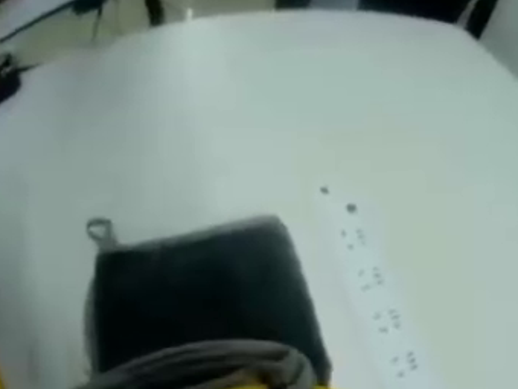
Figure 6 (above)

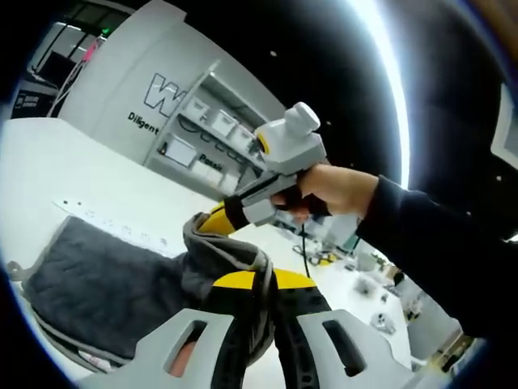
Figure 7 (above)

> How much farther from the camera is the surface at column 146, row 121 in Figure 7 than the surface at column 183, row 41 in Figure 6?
1306 millimetres
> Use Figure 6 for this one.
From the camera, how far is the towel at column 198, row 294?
252 millimetres
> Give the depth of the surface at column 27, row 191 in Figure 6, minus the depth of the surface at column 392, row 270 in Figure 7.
-2174 millimetres
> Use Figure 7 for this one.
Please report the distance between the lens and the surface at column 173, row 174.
2284 millimetres
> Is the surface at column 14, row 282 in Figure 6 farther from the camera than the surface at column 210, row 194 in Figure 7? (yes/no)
No
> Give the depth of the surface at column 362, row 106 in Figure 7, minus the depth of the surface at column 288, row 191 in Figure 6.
1772 millimetres
